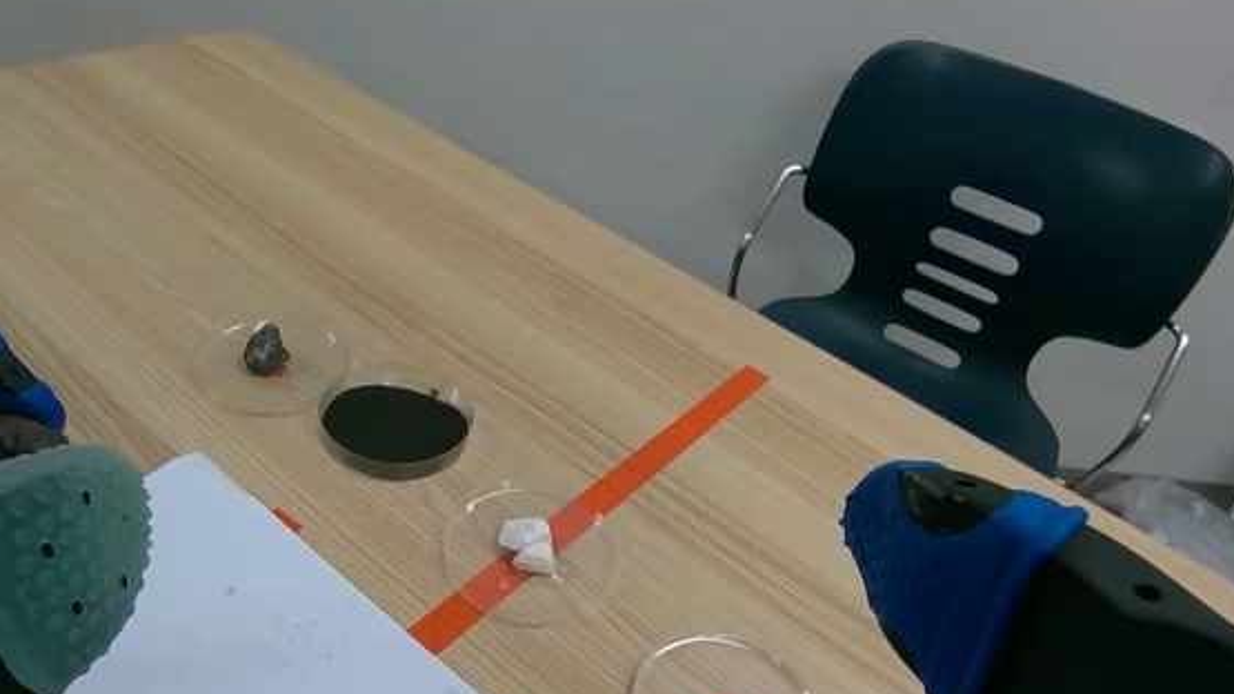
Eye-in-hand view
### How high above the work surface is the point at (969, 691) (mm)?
It's 288 mm up.

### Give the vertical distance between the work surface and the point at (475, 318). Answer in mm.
It's 0 mm up.

